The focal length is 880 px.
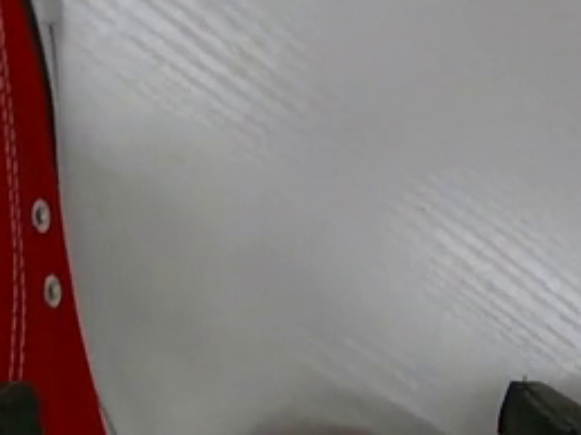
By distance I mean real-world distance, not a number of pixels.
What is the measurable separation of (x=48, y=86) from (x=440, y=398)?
154 mm

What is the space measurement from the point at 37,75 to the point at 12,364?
0.074 meters

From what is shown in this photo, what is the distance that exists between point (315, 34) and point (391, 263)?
0.073 meters

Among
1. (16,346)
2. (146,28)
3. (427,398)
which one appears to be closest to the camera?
(16,346)

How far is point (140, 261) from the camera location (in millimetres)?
266

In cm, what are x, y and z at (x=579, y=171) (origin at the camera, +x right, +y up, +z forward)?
(9.3, 1.4, 28.3)

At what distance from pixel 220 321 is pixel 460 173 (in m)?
0.088

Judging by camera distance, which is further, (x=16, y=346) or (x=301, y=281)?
(x=301, y=281)

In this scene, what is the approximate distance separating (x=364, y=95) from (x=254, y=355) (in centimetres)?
8.7

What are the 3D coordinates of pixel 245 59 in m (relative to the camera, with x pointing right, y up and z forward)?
(-0.013, 0.046, 0.266)

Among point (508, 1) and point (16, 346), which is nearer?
point (16, 346)

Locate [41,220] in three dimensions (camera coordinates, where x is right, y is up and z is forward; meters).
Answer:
(-0.062, -0.001, 0.219)

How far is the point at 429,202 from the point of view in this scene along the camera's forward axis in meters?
0.277

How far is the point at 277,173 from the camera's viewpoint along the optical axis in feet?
0.884

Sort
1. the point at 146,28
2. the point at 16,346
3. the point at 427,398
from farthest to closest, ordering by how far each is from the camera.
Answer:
the point at 427,398 → the point at 146,28 → the point at 16,346

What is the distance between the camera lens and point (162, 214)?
0.871ft

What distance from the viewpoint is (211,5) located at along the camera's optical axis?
0.263 m

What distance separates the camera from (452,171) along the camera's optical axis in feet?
0.909

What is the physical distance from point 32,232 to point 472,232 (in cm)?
13.7

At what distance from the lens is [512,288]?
283mm

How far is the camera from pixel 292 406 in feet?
0.905

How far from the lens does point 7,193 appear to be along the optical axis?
0.203 meters
